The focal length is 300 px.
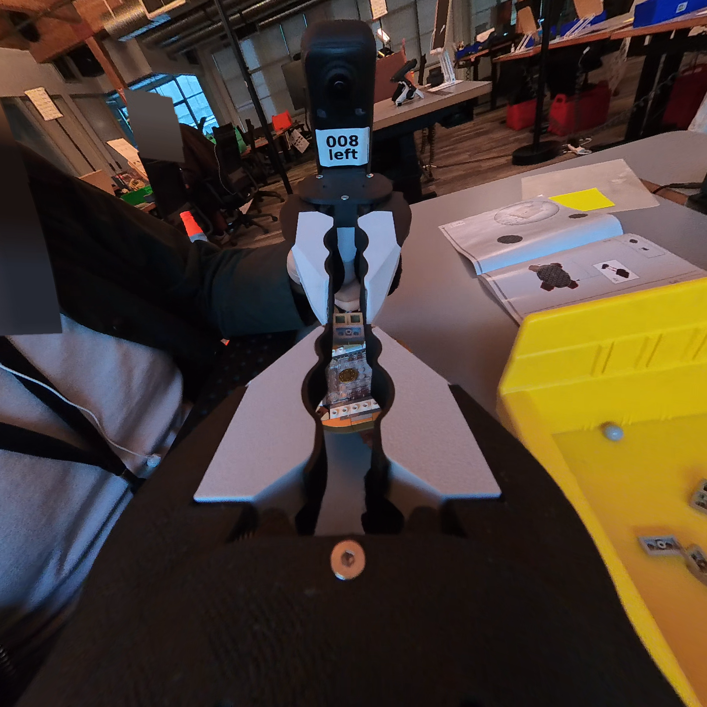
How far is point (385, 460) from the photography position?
0.07 meters

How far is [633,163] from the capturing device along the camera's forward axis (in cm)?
49.6

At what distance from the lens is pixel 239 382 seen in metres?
0.33

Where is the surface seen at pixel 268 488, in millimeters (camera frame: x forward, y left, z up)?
(65, 19, -30)

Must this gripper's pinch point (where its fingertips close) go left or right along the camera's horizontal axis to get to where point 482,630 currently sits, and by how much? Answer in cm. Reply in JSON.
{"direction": "right", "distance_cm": 2.0}

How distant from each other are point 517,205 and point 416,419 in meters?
0.56

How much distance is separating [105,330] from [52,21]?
24.006 feet

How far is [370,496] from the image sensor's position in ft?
0.71

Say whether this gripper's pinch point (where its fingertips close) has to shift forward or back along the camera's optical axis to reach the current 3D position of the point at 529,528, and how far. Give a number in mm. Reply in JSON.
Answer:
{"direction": "back", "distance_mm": 95}

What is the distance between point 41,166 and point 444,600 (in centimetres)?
44.4

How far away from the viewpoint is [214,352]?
393mm

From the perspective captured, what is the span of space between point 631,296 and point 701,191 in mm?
406

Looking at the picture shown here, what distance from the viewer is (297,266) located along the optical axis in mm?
181

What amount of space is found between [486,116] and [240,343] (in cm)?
616.7

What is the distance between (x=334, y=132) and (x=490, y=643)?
0.875 feet

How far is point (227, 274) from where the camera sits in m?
0.38

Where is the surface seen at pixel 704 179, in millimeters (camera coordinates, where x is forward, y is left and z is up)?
(367, -434, 215)

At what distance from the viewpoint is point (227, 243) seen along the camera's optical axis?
11.168ft

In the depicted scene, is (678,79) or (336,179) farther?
(678,79)

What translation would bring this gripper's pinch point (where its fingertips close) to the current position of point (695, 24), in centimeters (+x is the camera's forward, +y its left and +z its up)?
(130.9, -168.6, 160.8)

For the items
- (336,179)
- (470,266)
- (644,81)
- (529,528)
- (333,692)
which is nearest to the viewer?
(333,692)

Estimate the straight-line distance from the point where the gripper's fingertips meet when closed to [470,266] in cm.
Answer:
31.7

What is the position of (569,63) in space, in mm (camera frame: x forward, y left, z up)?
(2602, -1891, 2544)

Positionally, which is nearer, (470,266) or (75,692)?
(75,692)

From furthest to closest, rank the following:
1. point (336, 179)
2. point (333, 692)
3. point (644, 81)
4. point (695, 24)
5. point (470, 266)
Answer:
point (644, 81) > point (695, 24) > point (470, 266) > point (336, 179) > point (333, 692)

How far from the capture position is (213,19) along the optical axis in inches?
187.32

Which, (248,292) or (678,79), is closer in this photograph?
(248,292)
